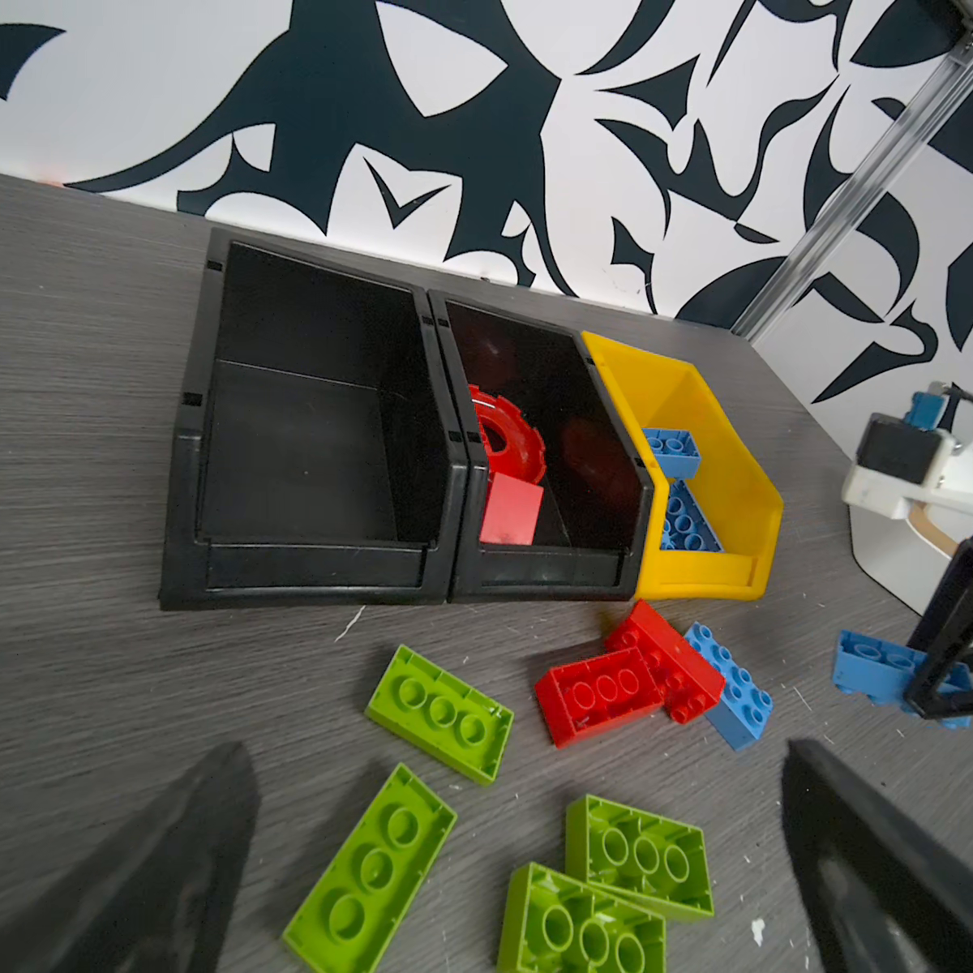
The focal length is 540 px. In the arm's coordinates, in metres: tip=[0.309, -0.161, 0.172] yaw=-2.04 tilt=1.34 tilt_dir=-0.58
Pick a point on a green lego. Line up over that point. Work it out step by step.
Green lego: pixel (349, 917)
Going straight down, the gripper lands at: (320, 955)
Offset right in the picture ≈ 0.007 m
Offset up in the picture ≈ 0.010 m
Picture right, in the arm's axes = (cos(yaw), sin(yaw)) = (cos(-2.04), sin(-2.04)) = (-0.452, -0.892)
Picture up, in the arm's axes = (-sin(yaw), cos(yaw)) = (0.892, -0.452)
Move = offset right × picture right + offset up × picture up = 0.007 × (-0.452, -0.892) + 0.010 × (0.892, -0.452) = (0.006, -0.011) m
New position = tip + move = (0.309, -0.161) + (0.006, -0.011) = (0.315, -0.172) m
Distance to move = √(0.006² + (-0.011)²) = 0.013 m
Lined up already (within 0.02 m)? 0.013 < 0.02, so yes
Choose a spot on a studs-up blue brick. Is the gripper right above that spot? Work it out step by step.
Studs-up blue brick: pixel (743, 711)
Going straight down, the gripper lands at: (320, 955)
Offset right in the picture ≈ 0.223 m
Offset up in the picture ≈ 0.118 m
Picture right, in the arm's axes = (cos(yaw), sin(yaw)) = (cos(-2.04), sin(-2.04)) = (-0.452, -0.892)
Picture up, in the arm's axes = (-sin(yaw), cos(yaw)) = (0.892, -0.452)
Move = offset right × picture right + offset up × picture up = 0.223 × (-0.452, -0.892) + 0.118 × (0.892, -0.452) = (0.004, -0.252) m
New position = tip + move = (0.309, -0.161) + (0.004, -0.252) = (0.313, -0.413) m
Distance to move = √(0.004² + (-0.252)²) = 0.252 m
Lined up (within 0.02 m)? 0.252 ≥ 0.02, so no
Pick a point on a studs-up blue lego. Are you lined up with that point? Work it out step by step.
Studs-up blue lego: pixel (873, 666)
Going straight down, the gripper lands at: (320, 955)
Offset right in the picture ≈ 0.262 m
Offset up in the picture ≈ 0.120 m
Picture right, in the arm's axes = (cos(yaw), sin(yaw)) = (cos(-2.04), sin(-2.04)) = (-0.452, -0.892)
Picture up, in the arm's axes = (-sin(yaw), cos(yaw)) = (0.892, -0.452)
Move = offset right × picture right + offset up × picture up = 0.262 × (-0.452, -0.892) + 0.120 × (0.892, -0.452) = (-0.011, -0.288) m
New position = tip + move = (0.309, -0.161) + (-0.011, -0.288) = (0.298, -0.449) m
Distance to move = √((-0.011)² + (-0.288)²) = 0.288 m
Lined up (within 0.02 m)? 0.288 ≥ 0.02, so no
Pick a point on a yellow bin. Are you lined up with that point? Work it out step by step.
Yellow bin: pixel (662, 396)
Going straight down, the gripper lands at: (320, 955)
Offset right in the picture ≈ 0.188 m
Offset up in the picture ≈ 0.341 m
Picture right, in the arm's axes = (cos(yaw), sin(yaw)) = (cos(-2.04), sin(-2.04)) = (-0.452, -0.892)
Picture up, in the arm's axes = (-sin(yaw), cos(yaw)) = (0.892, -0.452)
Move = offset right × picture right + offset up × picture up = 0.188 × (-0.452, -0.892) + 0.341 × (0.892, -0.452) = (0.219, -0.322) m
New position = tip + move = (0.309, -0.161) + (0.219, -0.322) = (0.528, -0.483) m
Distance to move = √(0.219² + (-0.322)²) = 0.389 m
Lined up (within 0.02 m)? 0.389 ≥ 0.02, so no
